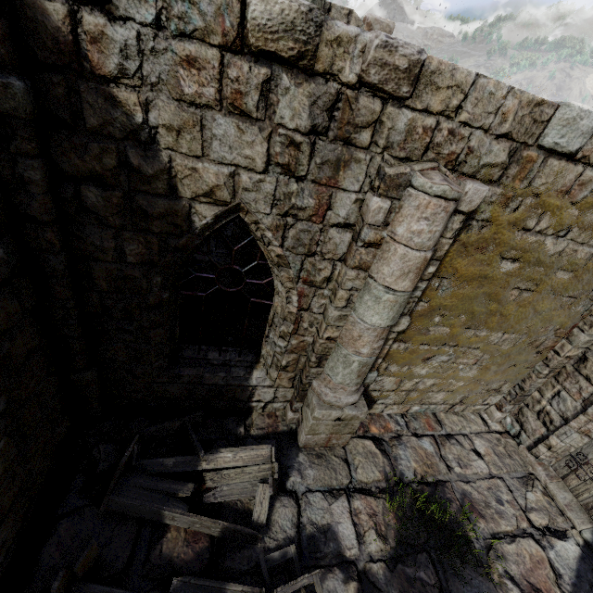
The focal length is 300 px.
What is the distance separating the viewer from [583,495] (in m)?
6.00

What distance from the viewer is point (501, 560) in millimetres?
4898

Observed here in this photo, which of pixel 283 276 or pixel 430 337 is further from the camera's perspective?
pixel 430 337

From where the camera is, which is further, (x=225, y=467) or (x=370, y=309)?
(x=225, y=467)

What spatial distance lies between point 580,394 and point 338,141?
23.0ft

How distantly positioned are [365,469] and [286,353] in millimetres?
2800

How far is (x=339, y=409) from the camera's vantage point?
5.10 m

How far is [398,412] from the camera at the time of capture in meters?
6.93

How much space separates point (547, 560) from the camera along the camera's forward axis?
16.9 feet

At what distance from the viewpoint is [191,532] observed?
429cm

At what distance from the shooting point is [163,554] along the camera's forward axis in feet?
13.2

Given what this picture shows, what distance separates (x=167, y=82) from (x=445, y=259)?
13.1 feet

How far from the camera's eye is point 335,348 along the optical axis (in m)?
4.75

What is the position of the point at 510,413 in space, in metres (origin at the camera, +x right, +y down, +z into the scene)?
(5.30, 2.91, 7.36)

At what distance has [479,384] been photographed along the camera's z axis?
6.66m

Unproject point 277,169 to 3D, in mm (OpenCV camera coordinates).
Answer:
(-209, -1404, 3268)

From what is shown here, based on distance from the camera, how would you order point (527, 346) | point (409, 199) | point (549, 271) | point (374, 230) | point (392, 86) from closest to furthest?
point (392, 86)
point (409, 199)
point (374, 230)
point (549, 271)
point (527, 346)

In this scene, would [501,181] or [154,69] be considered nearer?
[154,69]

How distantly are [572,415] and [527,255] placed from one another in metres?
4.07

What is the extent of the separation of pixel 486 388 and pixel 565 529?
2718mm

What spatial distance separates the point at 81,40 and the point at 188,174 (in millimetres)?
1251

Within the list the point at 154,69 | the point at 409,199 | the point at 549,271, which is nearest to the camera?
the point at 154,69

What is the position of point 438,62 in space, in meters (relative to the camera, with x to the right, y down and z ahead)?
(1.38, -2.27, 2.88)
